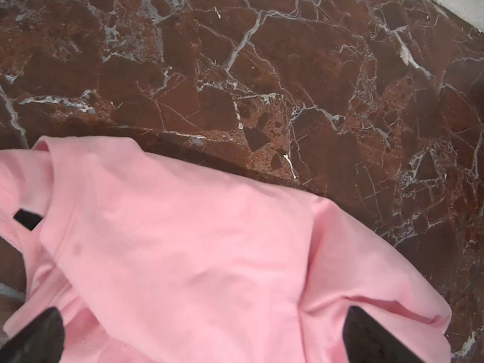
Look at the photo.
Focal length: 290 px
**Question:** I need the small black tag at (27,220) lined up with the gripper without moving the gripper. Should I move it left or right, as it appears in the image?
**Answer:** Right

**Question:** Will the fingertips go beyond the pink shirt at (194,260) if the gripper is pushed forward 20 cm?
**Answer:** Yes

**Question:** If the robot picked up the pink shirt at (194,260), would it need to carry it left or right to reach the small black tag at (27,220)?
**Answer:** Left

